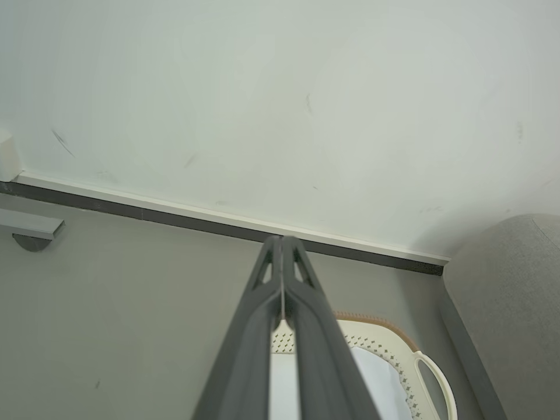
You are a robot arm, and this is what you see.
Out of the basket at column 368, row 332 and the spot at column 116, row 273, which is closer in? The basket at column 368, row 332 is closer to the camera.
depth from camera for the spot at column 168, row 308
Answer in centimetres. Estimated at 55.2 centimetres.
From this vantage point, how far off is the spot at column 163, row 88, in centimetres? Estimated at 52.7 centimetres.
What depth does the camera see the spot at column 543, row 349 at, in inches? About 16.6 inches from the camera.
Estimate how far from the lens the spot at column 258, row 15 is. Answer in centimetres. Its depth is about 46.2 centimetres.
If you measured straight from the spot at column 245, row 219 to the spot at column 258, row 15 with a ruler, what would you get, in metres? 0.419 metres
